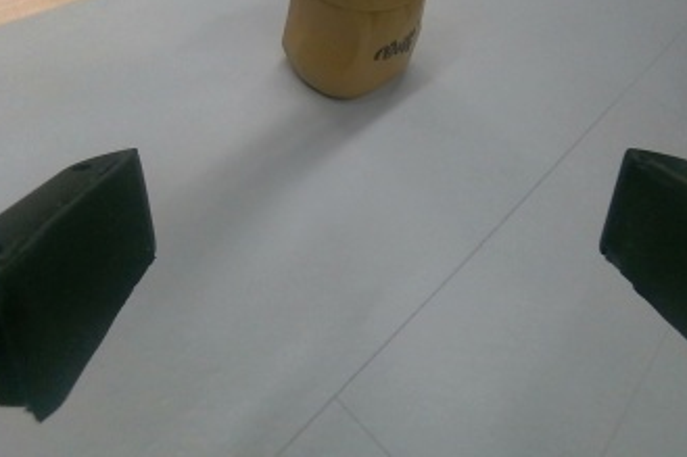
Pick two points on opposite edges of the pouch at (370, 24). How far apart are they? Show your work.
Physical span ≈ 7.6 cm
Opposite edges: (289, 10), (419, 33)
Span in the image = √((419 − 289)² + (33 − 10)²) = 132 px
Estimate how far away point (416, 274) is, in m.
0.219
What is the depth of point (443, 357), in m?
0.198
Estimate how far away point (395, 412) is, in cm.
18.3
